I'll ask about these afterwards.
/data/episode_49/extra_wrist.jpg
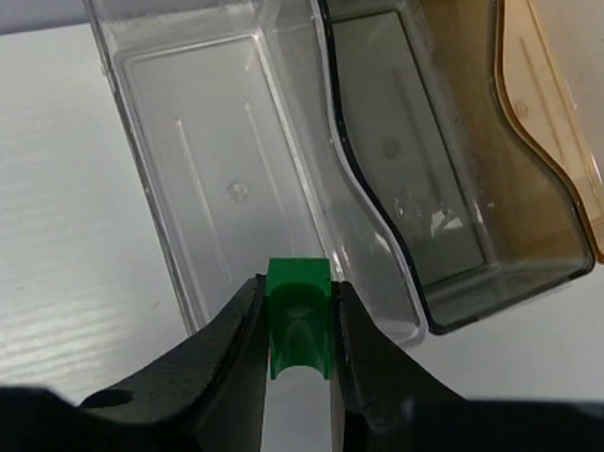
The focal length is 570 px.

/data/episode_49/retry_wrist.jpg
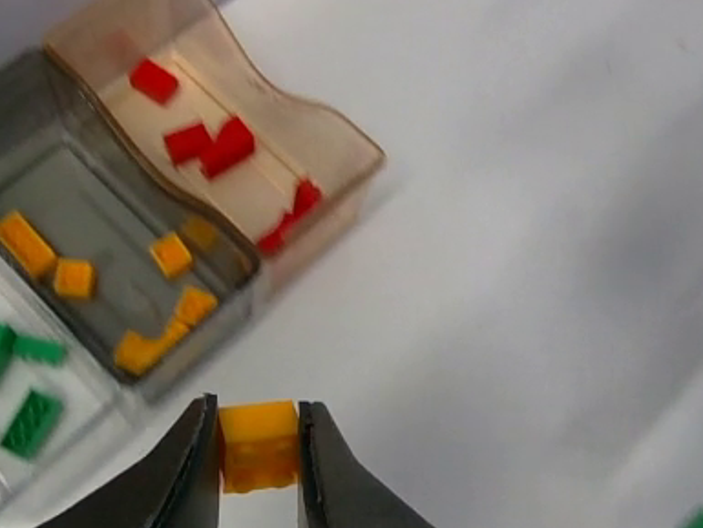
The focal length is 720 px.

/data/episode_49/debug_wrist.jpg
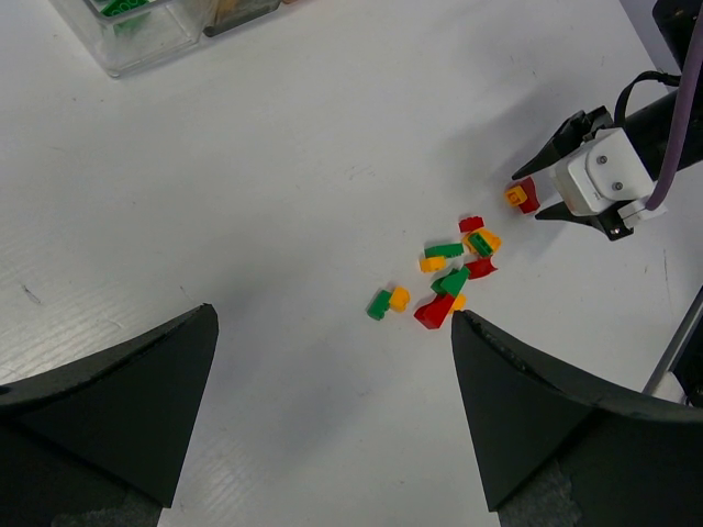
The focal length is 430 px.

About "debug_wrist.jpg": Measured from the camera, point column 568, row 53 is 0.54 m away.
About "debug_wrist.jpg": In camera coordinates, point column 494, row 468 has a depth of 0.11 m.
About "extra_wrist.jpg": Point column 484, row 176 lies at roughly 0.28 m from the camera.
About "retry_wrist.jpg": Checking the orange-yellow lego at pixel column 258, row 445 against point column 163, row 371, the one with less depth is the orange-yellow lego at pixel column 258, row 445.
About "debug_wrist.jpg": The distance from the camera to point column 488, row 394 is 0.11 m.
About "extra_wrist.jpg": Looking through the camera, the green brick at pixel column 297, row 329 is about 0.13 m away.
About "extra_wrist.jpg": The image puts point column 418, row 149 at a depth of 0.29 m.
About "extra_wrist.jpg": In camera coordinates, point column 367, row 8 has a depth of 0.29 m.
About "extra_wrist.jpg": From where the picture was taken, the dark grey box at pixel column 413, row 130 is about 0.29 m away.
